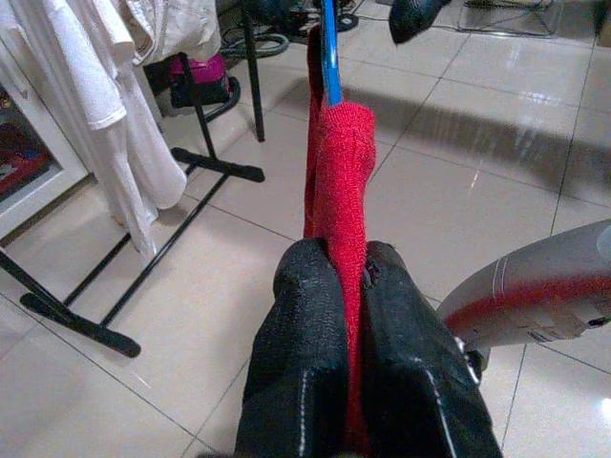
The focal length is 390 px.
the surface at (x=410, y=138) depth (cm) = 136.5
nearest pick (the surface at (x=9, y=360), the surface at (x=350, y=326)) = surface at (x=350, y=326)
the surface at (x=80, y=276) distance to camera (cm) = 104.5
